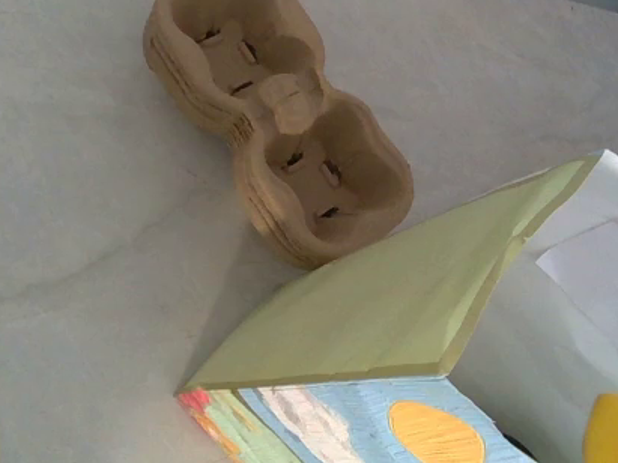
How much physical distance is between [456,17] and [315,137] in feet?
0.905

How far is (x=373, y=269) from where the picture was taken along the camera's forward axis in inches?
10.66

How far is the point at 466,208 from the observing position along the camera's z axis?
24.7cm

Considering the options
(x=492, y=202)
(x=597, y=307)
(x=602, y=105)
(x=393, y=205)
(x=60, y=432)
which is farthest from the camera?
(x=602, y=105)

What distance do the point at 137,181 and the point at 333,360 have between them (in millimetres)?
242

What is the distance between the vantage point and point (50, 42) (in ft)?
1.317

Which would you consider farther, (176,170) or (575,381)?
(176,170)

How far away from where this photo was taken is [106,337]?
14.56 inches

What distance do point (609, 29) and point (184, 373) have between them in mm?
656

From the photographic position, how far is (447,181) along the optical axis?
53.5 centimetres

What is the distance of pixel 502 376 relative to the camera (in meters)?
0.336

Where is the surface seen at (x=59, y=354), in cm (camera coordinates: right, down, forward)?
(-15.2, 7.4, 35.5)

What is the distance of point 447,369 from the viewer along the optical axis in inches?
6.08

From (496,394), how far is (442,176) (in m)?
0.233

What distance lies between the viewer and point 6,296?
34.9 centimetres

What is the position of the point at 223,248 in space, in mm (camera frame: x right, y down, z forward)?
(-61, 12, 421)

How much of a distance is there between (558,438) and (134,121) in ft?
1.104

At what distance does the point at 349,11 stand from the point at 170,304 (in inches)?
12.47

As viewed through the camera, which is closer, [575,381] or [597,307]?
[597,307]

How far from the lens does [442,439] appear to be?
0.178 m

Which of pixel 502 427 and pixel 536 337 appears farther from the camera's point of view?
pixel 502 427

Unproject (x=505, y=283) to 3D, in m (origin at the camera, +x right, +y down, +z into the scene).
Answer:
(0.091, 0.024, 0.280)

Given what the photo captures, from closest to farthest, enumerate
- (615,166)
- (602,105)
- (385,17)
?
(615,166), (385,17), (602,105)
